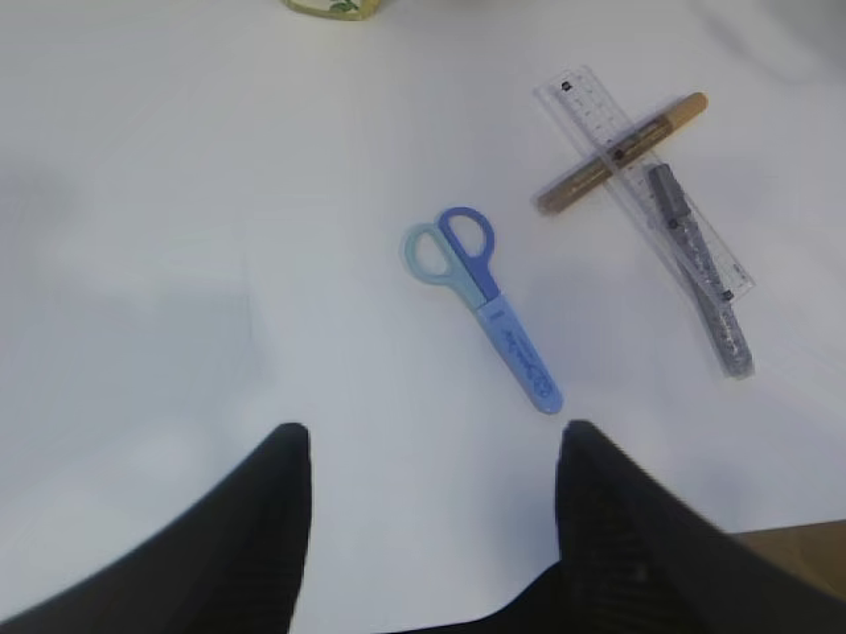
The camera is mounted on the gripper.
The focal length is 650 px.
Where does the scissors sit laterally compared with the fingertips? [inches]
Right 0.8 inches
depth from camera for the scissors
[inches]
13.7 inches
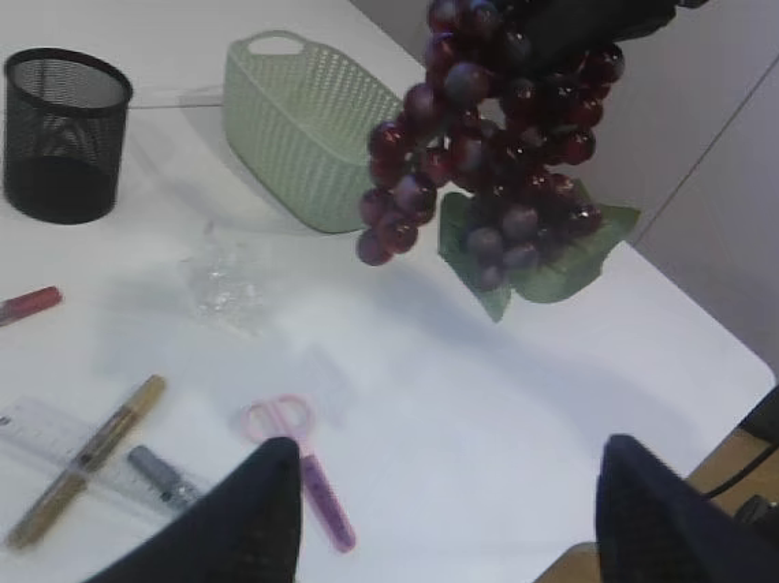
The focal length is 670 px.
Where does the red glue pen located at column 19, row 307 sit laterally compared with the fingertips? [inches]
Left 11.0 inches
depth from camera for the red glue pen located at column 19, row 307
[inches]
17.6 inches
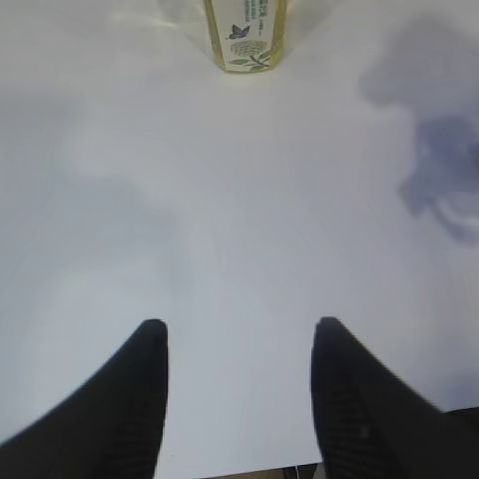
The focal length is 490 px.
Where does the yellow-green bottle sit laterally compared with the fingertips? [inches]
Right 0.3 inches
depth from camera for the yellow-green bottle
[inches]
14.0 inches
